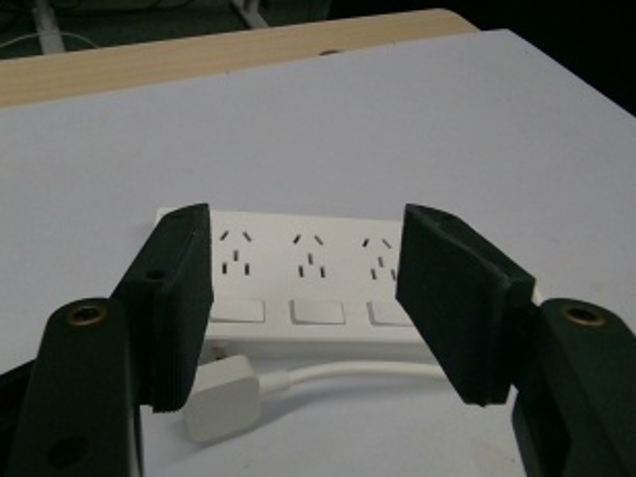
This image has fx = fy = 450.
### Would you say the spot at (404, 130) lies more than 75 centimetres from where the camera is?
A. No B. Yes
A.

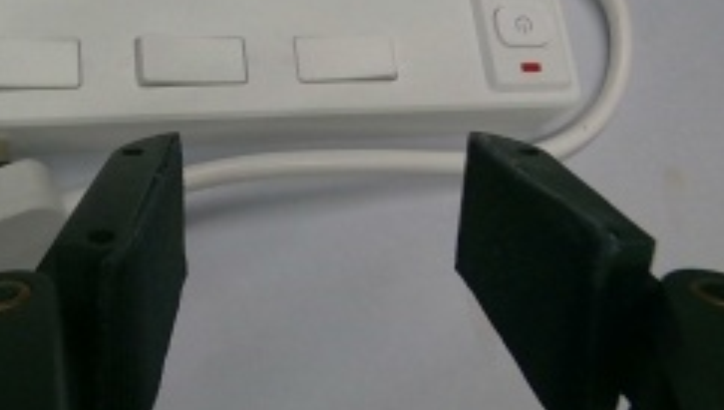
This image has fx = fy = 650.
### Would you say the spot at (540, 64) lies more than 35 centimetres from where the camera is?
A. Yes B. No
B.

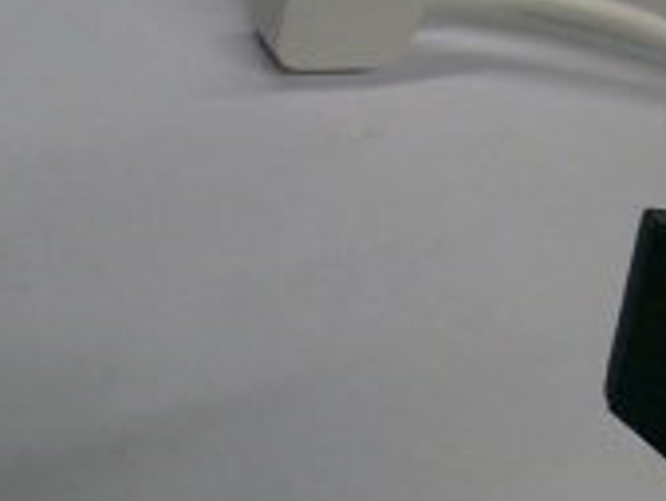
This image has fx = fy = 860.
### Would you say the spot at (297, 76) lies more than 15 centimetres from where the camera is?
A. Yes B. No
A.

